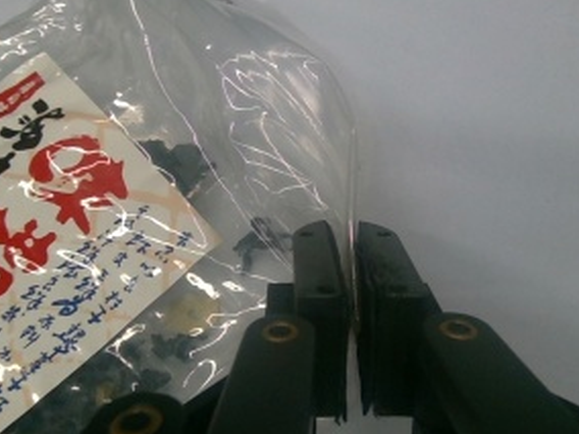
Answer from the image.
The scene depth at the point at <449, 253> is 11.9 cm.
The range from the camera to the point at <139, 278> is 9.1 cm.
The depth of the point at <529, 255> is 11.4 cm.
Checking the point at <270, 113> against the point at <153, 11>, the one with less depth is the point at <270, 113>.
